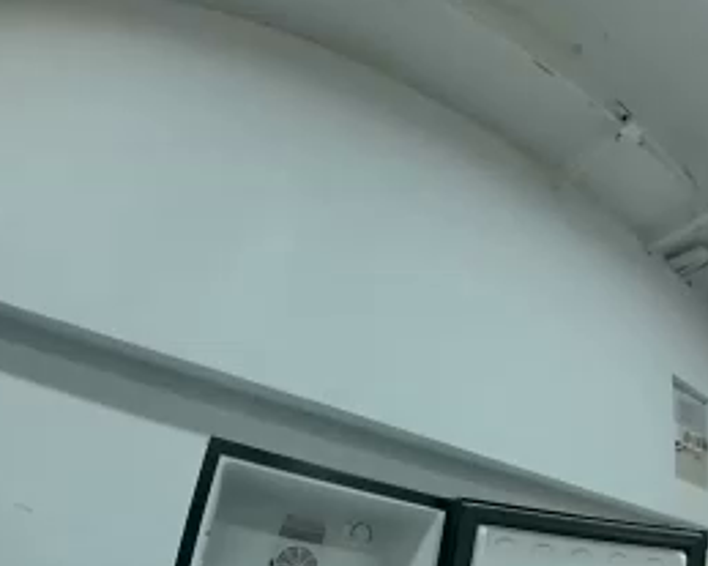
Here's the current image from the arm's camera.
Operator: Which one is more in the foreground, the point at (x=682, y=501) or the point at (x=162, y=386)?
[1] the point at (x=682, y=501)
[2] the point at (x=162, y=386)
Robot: 2
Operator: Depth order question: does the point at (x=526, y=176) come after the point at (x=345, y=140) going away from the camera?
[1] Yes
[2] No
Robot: 1
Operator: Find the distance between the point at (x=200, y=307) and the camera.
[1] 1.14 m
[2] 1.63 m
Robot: 1
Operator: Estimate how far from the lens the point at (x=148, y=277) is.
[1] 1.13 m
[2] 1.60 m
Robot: 1
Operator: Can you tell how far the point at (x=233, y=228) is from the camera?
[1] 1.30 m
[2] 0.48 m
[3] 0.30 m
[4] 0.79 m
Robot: 1
